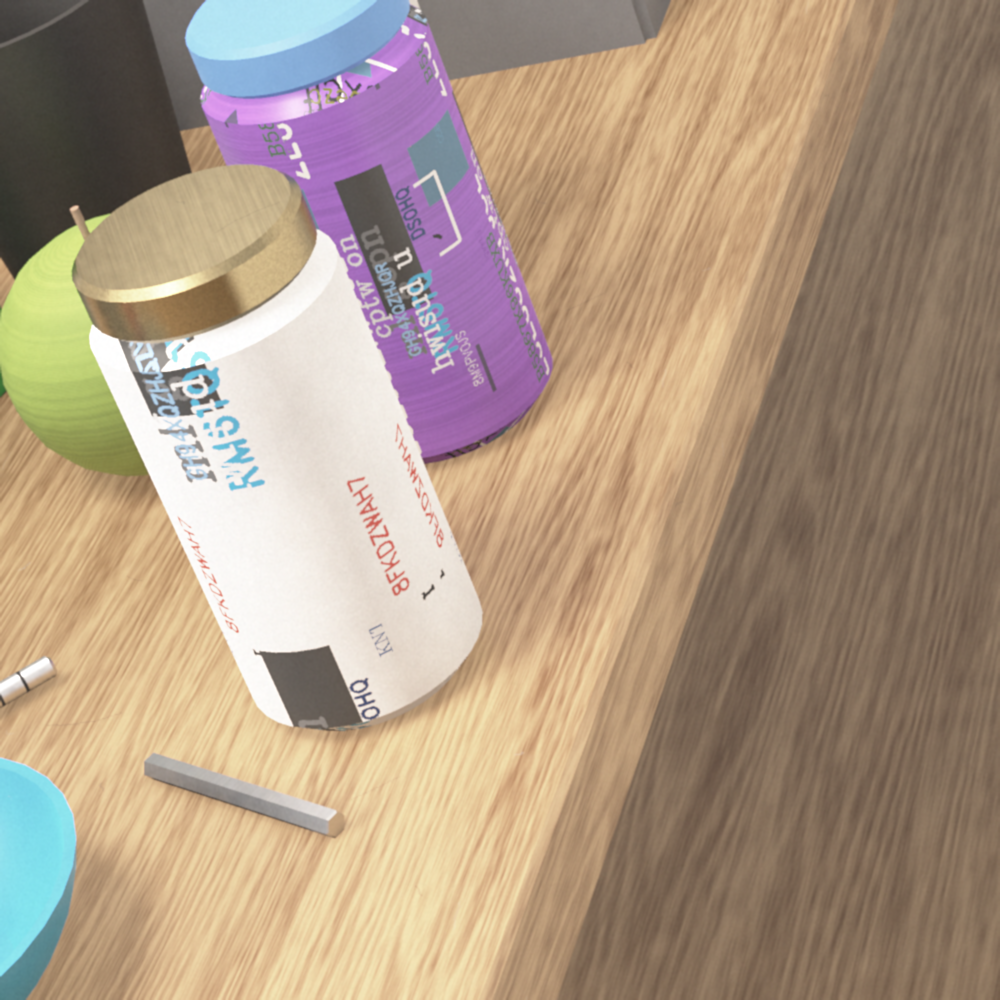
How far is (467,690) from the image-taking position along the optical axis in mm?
803

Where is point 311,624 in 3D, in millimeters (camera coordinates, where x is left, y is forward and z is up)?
(46, 780, -30)

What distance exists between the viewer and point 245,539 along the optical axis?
76.7 centimetres

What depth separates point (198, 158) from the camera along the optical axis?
111.9cm

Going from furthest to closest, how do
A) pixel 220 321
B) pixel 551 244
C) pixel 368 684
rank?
pixel 551 244 → pixel 368 684 → pixel 220 321

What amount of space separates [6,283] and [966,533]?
1.117 meters

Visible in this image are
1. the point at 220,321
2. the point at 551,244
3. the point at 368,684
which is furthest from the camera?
the point at 551,244

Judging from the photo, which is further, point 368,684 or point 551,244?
point 551,244

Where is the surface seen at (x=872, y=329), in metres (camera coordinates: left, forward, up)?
(-0.273, 2.338, 0.125)

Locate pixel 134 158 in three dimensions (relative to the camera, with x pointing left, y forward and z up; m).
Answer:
(0.114, 0.996, 0.107)

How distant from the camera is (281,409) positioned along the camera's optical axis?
74.9cm

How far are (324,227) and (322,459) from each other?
112 millimetres

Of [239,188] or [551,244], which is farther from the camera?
[551,244]

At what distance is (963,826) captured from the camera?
1.858 m

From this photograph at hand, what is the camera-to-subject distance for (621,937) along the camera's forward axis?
187.5 cm

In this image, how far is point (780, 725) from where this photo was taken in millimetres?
1990

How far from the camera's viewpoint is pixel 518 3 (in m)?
1.080

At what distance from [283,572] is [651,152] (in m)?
0.290

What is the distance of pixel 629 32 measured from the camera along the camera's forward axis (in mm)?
1077

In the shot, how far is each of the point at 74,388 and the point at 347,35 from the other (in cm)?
14.1

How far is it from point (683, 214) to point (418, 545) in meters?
0.223
